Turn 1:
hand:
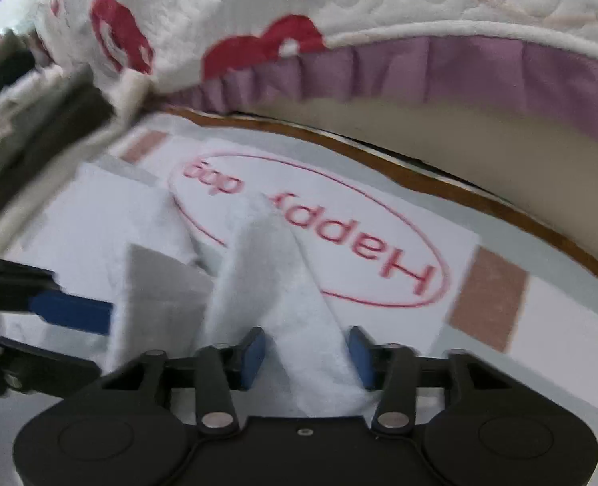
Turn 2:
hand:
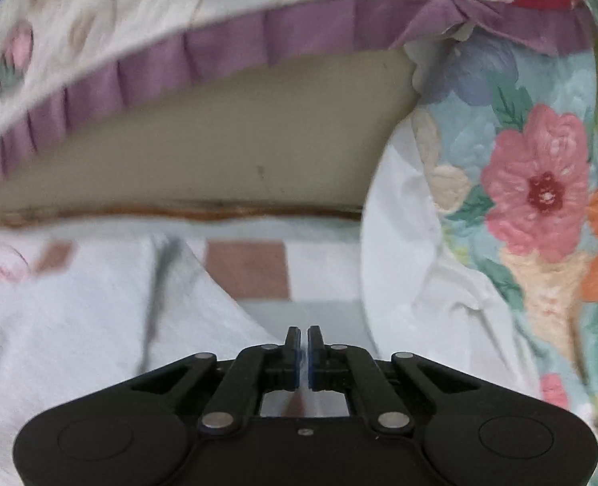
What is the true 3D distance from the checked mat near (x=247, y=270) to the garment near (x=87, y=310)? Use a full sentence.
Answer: The straight-line distance between the checked mat near (x=247, y=270) and the garment near (x=87, y=310) is 12.3 cm.
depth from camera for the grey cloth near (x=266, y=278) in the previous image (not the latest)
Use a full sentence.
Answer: The grey cloth near (x=266, y=278) in the previous image (not the latest) lies at roughly 16.1 cm from the camera.
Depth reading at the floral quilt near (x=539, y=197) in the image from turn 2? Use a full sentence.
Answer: Measured from the camera, the floral quilt near (x=539, y=197) in the image from turn 2 is 21.0 cm away.
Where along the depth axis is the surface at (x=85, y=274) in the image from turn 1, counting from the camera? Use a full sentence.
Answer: The depth of the surface at (x=85, y=274) in the image from turn 1 is 22.4 cm.
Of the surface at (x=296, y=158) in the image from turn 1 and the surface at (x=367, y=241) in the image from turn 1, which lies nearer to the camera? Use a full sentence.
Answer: Of the surface at (x=296, y=158) in the image from turn 1 and the surface at (x=367, y=241) in the image from turn 1, the one in front from the camera's view is the surface at (x=367, y=241) in the image from turn 1.
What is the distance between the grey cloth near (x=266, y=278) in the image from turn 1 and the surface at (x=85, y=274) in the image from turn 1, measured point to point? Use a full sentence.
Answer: The actual distance between the grey cloth near (x=266, y=278) in the image from turn 1 and the surface at (x=85, y=274) in the image from turn 1 is close to 19.2 cm.
